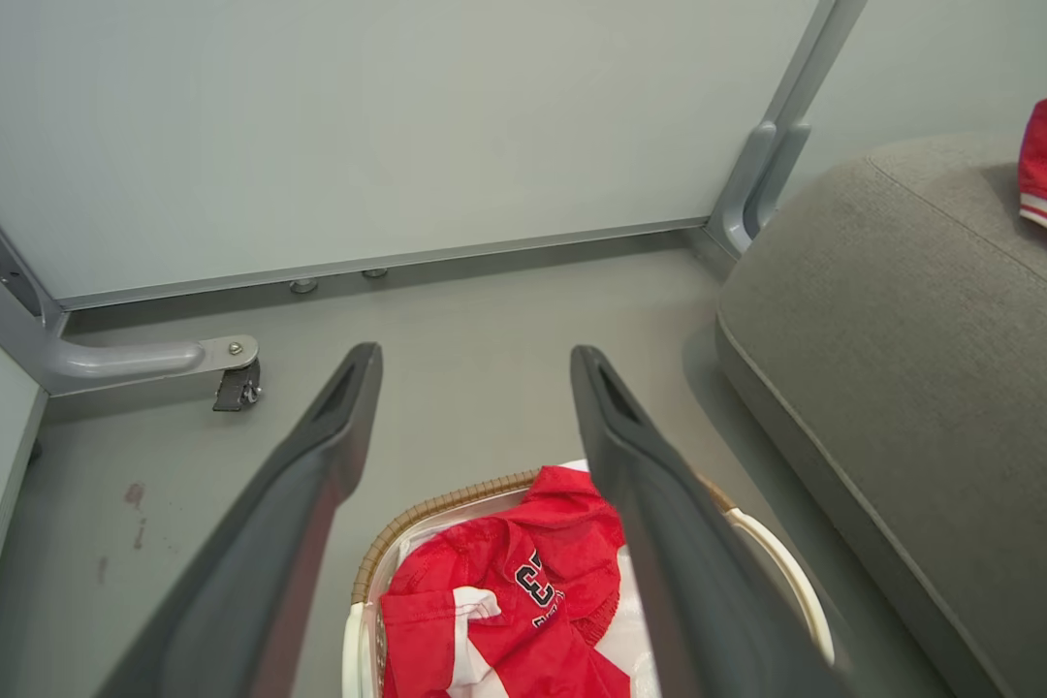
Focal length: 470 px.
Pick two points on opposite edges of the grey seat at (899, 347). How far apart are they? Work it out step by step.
Actual span ≈ 42.5 cm
Edge pixels: (899, 143), (899, 615)
Apparent span = 615 - 143 = 472 px
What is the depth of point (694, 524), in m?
0.063
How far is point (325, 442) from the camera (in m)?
0.075
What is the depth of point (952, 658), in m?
0.354
